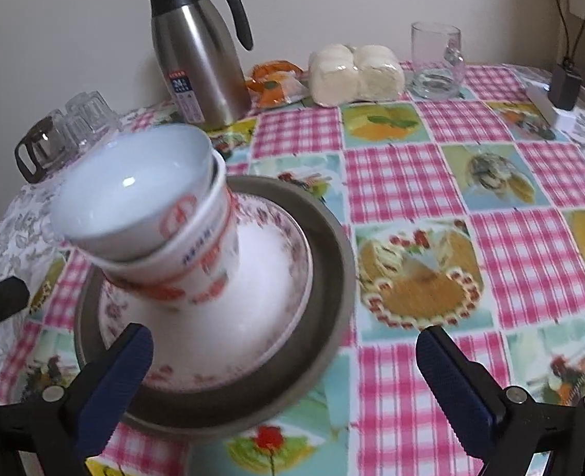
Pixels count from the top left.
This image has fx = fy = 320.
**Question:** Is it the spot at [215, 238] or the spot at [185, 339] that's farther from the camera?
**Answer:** the spot at [185, 339]

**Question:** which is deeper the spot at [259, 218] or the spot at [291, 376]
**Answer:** the spot at [259, 218]

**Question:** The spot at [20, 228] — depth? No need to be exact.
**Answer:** 451 millimetres

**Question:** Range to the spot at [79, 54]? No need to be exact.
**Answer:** 542 millimetres

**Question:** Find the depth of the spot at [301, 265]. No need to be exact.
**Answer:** 231 millimetres

